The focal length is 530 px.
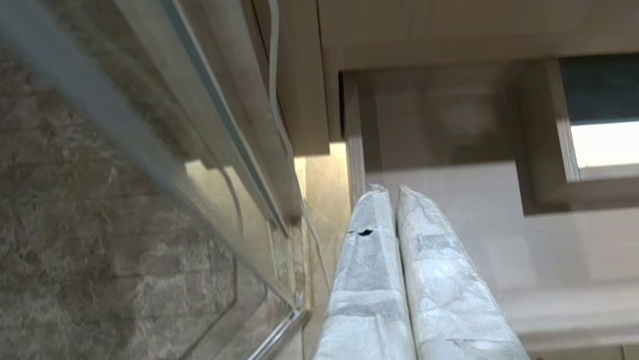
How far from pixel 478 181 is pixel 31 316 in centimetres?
73.6

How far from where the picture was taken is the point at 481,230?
71.1cm

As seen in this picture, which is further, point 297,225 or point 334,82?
point 297,225

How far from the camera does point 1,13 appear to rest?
17.4cm

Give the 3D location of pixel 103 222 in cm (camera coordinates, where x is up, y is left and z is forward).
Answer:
(-7.5, 37.9, 92.9)

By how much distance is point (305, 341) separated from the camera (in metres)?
0.882

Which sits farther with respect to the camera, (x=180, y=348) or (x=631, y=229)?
(x=180, y=348)

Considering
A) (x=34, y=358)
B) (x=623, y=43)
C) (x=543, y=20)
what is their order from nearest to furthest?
(x=543, y=20) → (x=623, y=43) → (x=34, y=358)

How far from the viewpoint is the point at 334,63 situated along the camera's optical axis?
0.592 metres

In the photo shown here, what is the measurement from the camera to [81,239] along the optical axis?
0.916 m

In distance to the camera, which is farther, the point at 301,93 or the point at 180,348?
the point at 180,348

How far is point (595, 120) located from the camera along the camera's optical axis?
0.786 meters

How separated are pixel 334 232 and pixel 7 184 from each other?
578mm

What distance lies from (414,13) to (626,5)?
21.3 centimetres

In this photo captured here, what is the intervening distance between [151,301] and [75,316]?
0.122 m

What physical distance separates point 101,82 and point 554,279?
2.090 ft

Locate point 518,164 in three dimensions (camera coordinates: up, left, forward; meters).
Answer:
(0.022, -0.274, 0.738)

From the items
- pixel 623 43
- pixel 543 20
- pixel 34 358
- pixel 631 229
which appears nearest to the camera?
pixel 543 20

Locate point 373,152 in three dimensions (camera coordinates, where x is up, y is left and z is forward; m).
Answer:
(0.039, -0.070, 0.749)

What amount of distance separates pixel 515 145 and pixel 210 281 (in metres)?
0.534

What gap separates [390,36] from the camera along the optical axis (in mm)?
546

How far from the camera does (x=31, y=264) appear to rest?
89.8 centimetres

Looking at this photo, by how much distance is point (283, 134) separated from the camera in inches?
23.32
